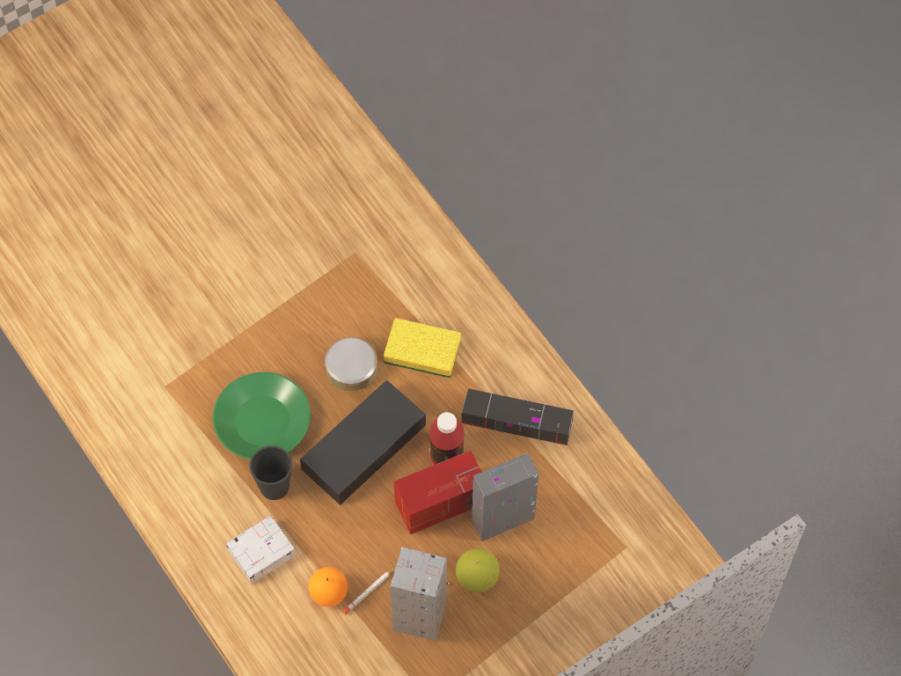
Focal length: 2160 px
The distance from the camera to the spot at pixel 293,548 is 3.4 m.
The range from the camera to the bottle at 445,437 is 3.4 m.
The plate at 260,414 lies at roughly 3.5 m from the camera.
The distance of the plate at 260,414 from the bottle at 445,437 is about 0.3 m.
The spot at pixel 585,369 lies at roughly 4.2 m from the camera.
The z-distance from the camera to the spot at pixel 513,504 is 3.3 m.
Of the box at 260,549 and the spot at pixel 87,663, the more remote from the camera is the spot at pixel 87,663.
